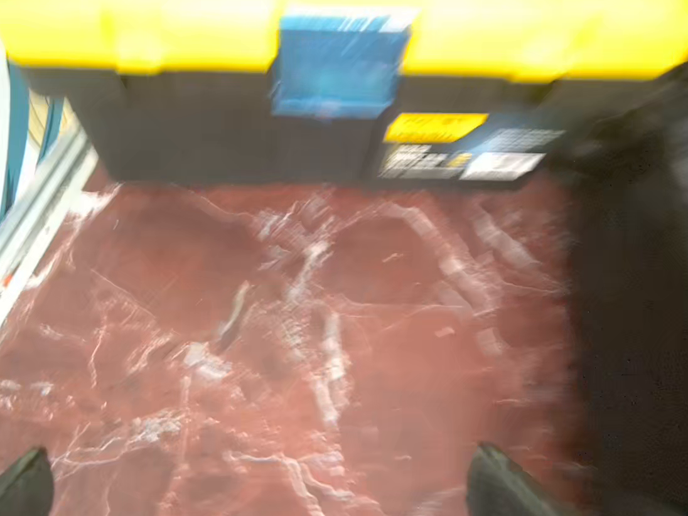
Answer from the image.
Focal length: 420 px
Prompt: What's the distance from my viewpoint to point <658, 242>? Report lengths in centimeters. Digits only.
Response: 27

Prompt: In this picture, how far from the camera is point <232, 473>? Report lengths in centimeters. Digits only.
Response: 24

Prompt: Order point <124, 52> and point <190, 116> by distance to the camera: which is closest?
Response: point <124, 52>

